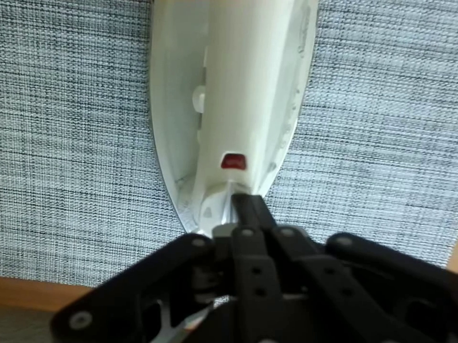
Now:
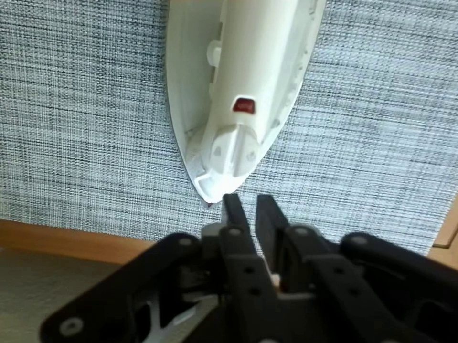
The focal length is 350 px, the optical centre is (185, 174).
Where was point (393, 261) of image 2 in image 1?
on the gripper
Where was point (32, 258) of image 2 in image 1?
[5, 313]
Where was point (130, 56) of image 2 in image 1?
[106, 100]
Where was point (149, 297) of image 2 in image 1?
on the gripper
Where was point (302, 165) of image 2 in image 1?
[292, 210]
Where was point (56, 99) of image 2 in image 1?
[29, 145]
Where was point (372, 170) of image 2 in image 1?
[366, 215]
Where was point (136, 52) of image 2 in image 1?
[113, 96]
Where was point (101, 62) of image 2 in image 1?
[77, 107]
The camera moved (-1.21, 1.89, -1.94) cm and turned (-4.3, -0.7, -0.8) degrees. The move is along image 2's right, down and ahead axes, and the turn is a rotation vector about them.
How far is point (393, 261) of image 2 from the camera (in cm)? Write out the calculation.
In image 1: it moves with the camera, so can't triangulate
Depth ≈ 10.8 cm
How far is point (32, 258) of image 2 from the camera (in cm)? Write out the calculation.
In image 1: (5, 313)
Lens distortion: small
Without the rotation = (5, 313) rotated by (4.3, 0.7, 0.8) degrees = (13, 280)
Parallax in y = 280 − 258 = 22 px
Pixels from centre = 280 − 174 = 106 px
Depth = (focal length × move down − pixels from centre × move ahead) / parallax = (350 × 1.89 − 106 × (-1.94)) / 22 = (661.5 − (-205.64)) / 22 = 867.14 / 22 = 39.4 cm
